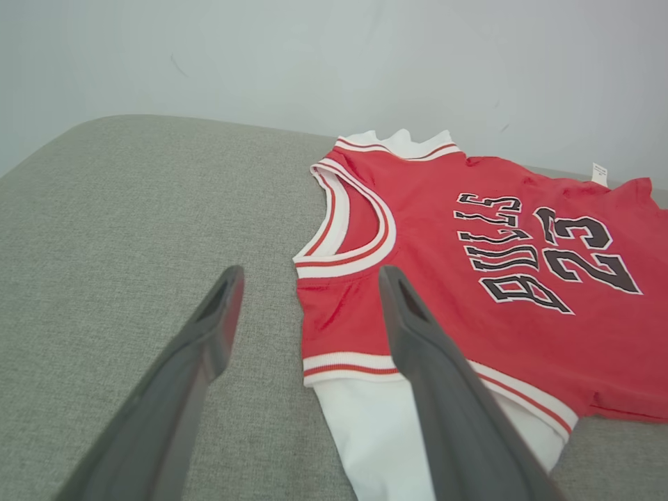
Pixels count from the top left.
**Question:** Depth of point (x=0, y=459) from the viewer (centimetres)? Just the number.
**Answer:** 14.0

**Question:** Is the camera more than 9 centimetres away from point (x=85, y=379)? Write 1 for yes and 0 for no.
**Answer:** 1

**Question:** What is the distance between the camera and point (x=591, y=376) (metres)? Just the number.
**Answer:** 0.215

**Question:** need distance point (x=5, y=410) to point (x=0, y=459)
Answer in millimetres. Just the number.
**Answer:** 24

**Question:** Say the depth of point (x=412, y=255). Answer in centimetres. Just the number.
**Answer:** 26.4

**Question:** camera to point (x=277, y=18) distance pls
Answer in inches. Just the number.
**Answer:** 18.9

